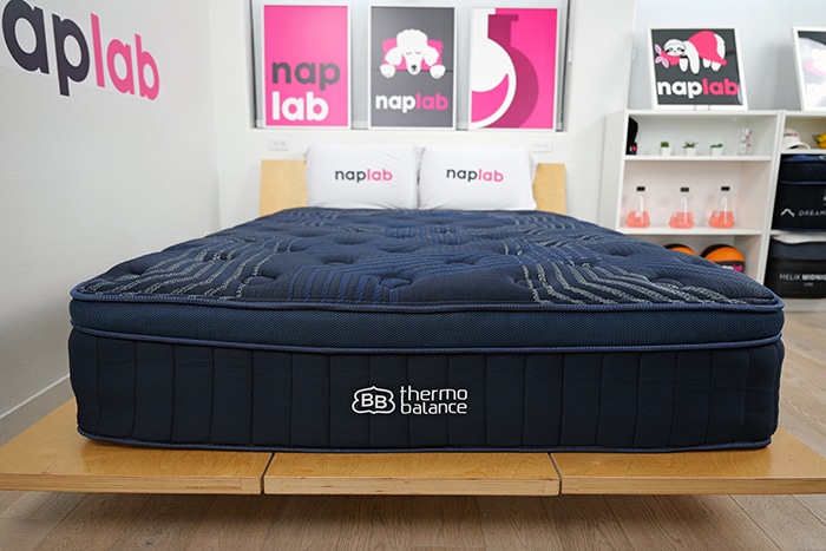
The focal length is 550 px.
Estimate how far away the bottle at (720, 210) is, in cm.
305.3
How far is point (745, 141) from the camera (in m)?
2.946
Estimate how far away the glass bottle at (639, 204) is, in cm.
304.9
